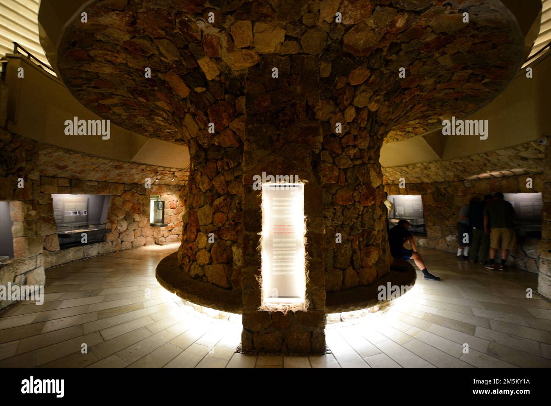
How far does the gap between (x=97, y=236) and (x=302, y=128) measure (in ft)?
25.0

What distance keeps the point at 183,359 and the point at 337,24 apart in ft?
12.7

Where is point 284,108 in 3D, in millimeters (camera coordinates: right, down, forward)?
(101, -1100, 2479)

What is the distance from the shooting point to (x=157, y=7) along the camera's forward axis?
6.72ft

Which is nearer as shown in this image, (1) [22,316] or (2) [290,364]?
(2) [290,364]

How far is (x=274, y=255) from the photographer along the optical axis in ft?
8.14

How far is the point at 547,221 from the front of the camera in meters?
3.74

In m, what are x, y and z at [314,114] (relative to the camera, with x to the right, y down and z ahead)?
(0.45, -1.03, 2.48)

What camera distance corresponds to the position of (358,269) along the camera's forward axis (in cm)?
318

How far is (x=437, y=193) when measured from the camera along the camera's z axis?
283 inches

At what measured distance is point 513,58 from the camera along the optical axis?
2645 mm

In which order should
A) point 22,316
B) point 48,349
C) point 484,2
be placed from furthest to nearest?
point 22,316
point 48,349
point 484,2

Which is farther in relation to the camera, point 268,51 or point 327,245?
point 327,245

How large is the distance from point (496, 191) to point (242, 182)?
23.3 ft

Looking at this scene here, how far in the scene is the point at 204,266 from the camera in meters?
3.32

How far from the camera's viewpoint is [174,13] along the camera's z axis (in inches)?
82.7

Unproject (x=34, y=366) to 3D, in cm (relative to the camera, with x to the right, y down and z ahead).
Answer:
(-246, 166, 217)

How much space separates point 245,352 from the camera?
7.93 feet

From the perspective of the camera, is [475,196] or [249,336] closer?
[249,336]

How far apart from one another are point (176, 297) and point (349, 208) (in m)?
3.17

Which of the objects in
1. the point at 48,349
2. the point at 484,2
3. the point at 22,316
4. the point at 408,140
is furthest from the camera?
the point at 408,140

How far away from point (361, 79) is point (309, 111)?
3.06 ft
